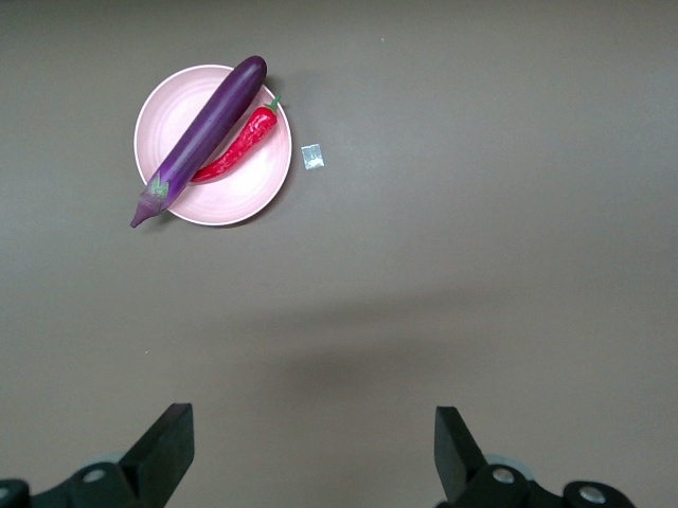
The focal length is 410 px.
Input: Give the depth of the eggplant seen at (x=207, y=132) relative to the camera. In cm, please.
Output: 48.1 cm.
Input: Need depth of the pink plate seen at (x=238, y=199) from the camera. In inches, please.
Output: 21.0 in.
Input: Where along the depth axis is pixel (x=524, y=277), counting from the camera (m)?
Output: 0.547 m.
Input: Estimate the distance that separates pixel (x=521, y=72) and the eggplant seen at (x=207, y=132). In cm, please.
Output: 40.1 cm.
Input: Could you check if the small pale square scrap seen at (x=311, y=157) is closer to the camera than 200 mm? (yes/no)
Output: No.
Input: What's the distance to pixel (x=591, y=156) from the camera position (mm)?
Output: 530 mm.
